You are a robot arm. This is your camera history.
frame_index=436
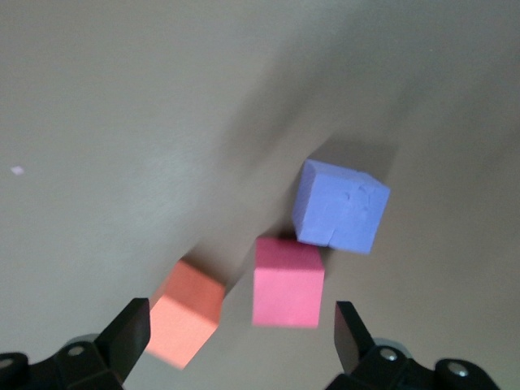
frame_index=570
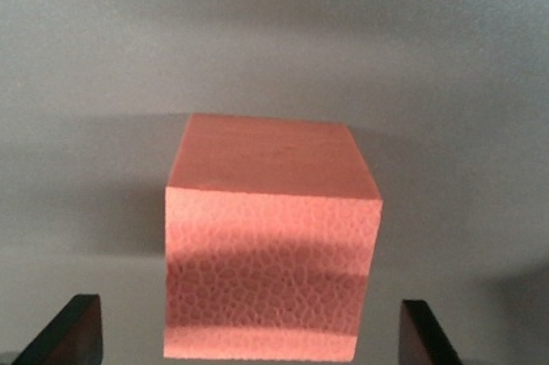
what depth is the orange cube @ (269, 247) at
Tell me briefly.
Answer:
About 5.7 inches from the camera.
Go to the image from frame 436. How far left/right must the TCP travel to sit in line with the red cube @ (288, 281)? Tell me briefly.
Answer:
About 1.3 inches to the right.
